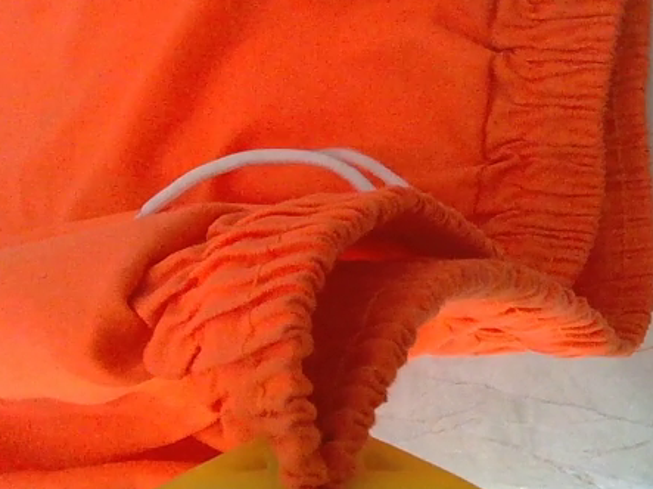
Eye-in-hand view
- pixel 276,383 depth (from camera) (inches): 3
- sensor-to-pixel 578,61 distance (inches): 8
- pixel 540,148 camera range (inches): 8
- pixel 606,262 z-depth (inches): 8
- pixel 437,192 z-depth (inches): 9
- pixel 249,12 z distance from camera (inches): 11
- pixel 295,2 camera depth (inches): 10
